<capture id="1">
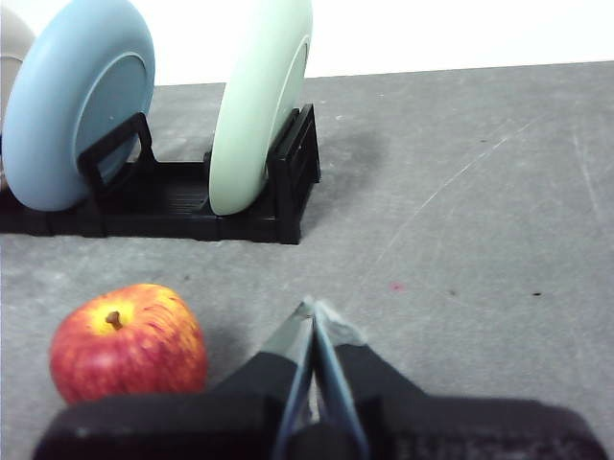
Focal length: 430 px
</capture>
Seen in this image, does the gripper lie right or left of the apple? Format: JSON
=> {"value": "right"}
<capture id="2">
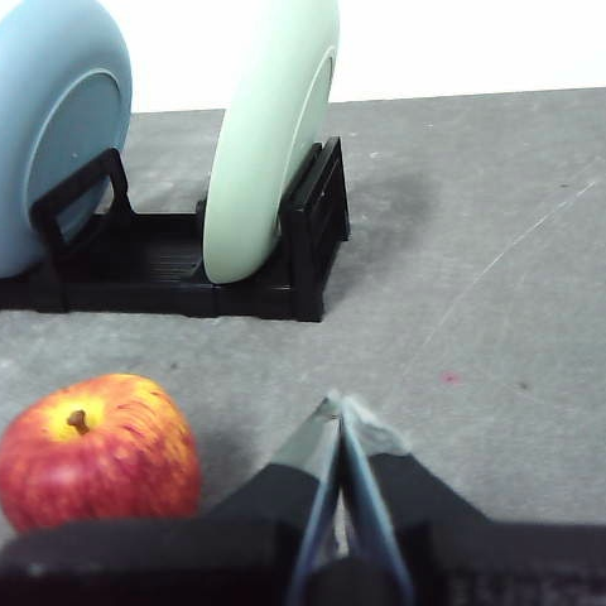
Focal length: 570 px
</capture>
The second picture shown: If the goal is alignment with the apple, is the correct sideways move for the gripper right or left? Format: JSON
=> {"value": "left"}
